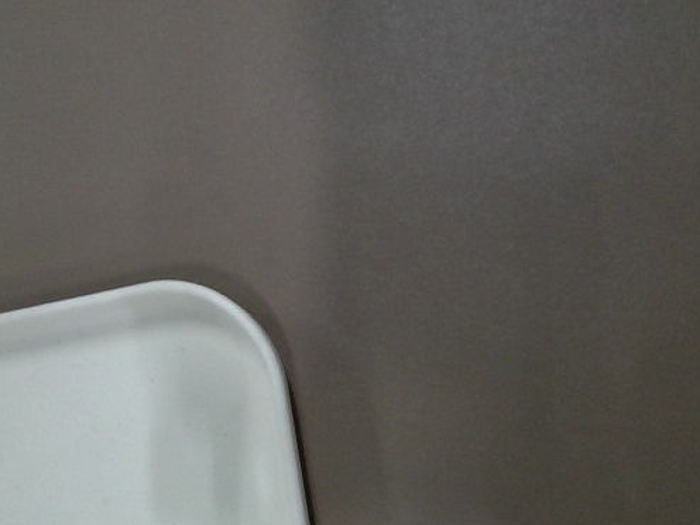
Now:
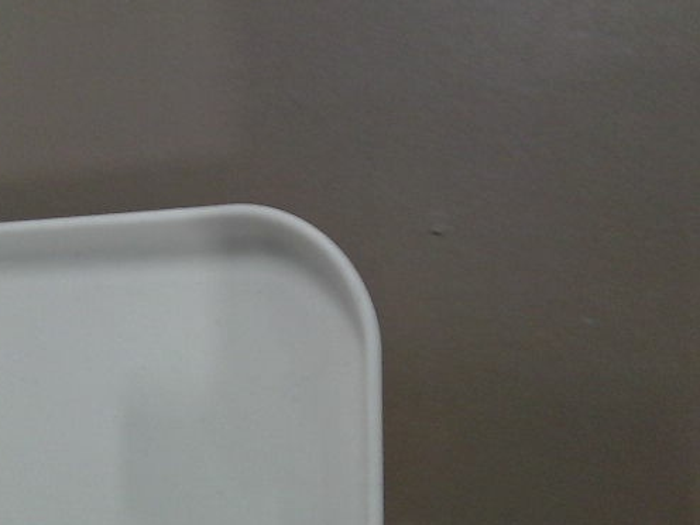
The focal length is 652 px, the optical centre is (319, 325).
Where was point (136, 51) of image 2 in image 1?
out of view
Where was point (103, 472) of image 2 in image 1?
out of view
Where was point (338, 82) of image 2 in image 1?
out of view
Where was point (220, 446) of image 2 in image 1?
out of view
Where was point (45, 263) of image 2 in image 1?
out of view
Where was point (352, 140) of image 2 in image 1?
out of view
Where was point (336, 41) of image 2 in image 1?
out of view
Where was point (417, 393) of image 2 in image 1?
out of view
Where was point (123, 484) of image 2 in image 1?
out of view
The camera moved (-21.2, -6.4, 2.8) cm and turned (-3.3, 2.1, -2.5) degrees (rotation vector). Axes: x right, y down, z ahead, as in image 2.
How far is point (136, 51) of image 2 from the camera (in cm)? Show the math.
In image 1: out of view, so can't triangulate
Depth ≈ 21.5 cm
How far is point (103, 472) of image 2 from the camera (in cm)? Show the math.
In image 1: out of view, so can't triangulate
Depth ≈ 19.8 cm
